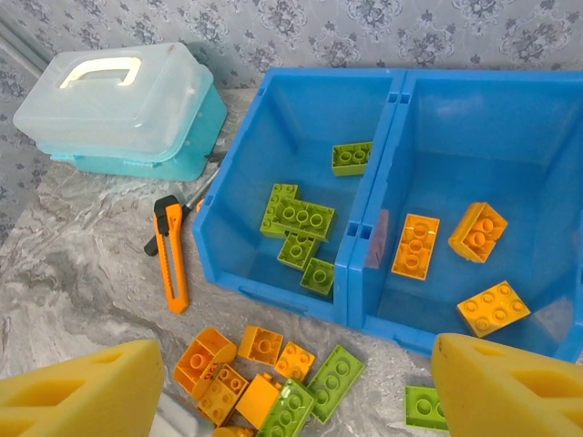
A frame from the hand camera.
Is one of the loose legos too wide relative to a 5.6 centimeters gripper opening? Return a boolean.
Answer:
false
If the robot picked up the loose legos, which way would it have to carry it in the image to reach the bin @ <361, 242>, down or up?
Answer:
up
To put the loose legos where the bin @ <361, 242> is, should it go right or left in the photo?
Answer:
right
